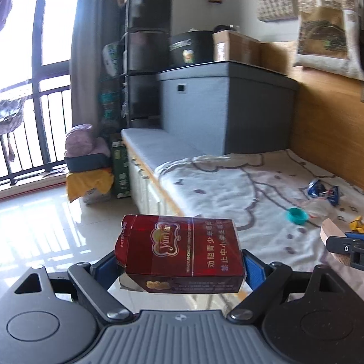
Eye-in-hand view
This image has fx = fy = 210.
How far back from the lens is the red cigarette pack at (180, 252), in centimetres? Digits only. 12
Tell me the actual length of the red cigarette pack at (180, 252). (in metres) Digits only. 0.08
